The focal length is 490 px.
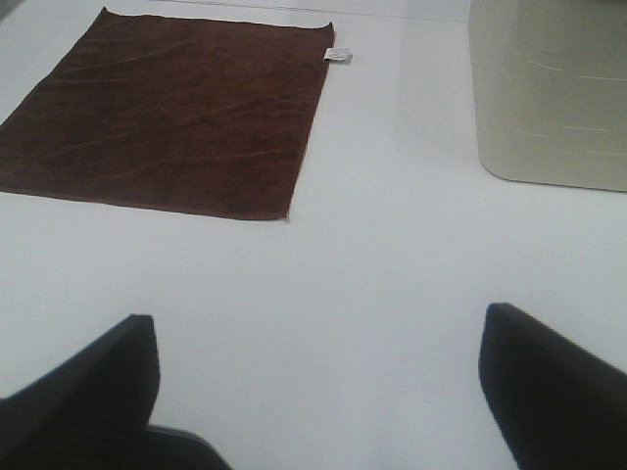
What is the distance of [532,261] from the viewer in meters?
0.412

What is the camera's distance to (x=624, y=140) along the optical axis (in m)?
0.417

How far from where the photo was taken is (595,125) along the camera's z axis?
0.412 meters

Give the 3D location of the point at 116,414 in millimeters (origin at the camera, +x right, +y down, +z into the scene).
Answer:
(-39, 39, 97)

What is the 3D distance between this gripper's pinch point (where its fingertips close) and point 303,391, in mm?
240

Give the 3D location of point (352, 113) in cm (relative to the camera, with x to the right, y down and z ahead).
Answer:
(4.2, -11.5, 53.7)

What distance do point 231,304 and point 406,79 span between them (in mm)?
342

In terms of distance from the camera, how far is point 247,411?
1.096 feet

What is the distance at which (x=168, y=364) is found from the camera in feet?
1.166

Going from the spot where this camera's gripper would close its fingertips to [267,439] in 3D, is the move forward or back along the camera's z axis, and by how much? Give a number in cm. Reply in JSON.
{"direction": "forward", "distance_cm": 20.2}

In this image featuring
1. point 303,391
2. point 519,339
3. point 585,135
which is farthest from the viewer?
point 585,135

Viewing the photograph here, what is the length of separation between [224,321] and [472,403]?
0.614 feet

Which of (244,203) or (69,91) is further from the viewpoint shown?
(69,91)

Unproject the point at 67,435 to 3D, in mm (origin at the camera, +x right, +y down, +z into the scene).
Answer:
(-40, 35, 79)

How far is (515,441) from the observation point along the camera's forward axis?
10.5cm

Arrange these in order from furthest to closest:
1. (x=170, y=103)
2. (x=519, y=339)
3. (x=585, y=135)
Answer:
(x=170, y=103) → (x=585, y=135) → (x=519, y=339)

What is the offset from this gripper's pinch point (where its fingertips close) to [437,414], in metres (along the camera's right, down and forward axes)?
(0.083, 0.101, 0.211)

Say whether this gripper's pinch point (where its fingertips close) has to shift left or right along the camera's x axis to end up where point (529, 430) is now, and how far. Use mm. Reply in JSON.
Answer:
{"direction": "right", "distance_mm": 43}

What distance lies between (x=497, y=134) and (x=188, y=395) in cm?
34.4

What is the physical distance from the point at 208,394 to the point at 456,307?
0.644 feet

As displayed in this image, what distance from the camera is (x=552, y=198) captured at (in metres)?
0.458

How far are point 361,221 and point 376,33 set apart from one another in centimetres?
31.2

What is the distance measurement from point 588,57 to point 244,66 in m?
0.368

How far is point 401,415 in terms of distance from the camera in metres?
0.332

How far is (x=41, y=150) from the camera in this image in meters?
0.497

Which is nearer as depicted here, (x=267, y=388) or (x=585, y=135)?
(x=267, y=388)

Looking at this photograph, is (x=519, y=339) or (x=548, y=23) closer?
(x=519, y=339)
